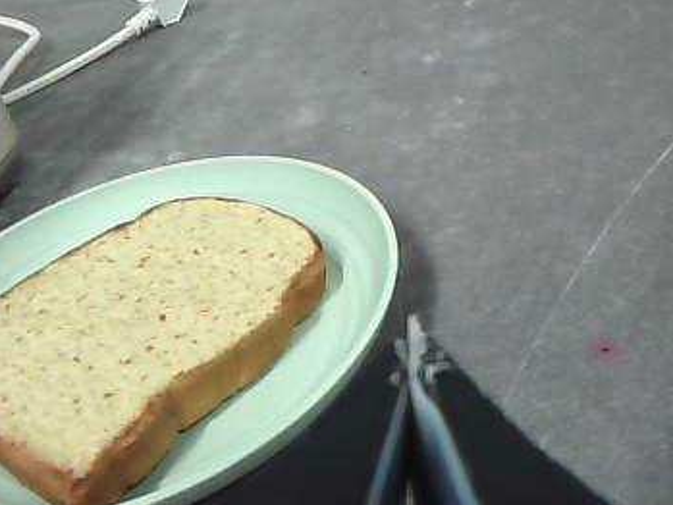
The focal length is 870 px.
Looking at this photo, is pixel <506, 477> or pixel <378, 218> farther from where the picture was taken?
Answer:
pixel <378, 218>
What's the camera depth reading for pixel <577, 172> in millimeters?
Answer:
382
Identify the one closer to the camera: pixel <199, 502> or pixel <93, 49>.
Answer:
pixel <199, 502>
Let me know the depth of pixel <4, 486>. [millimeters]
Answer:
295
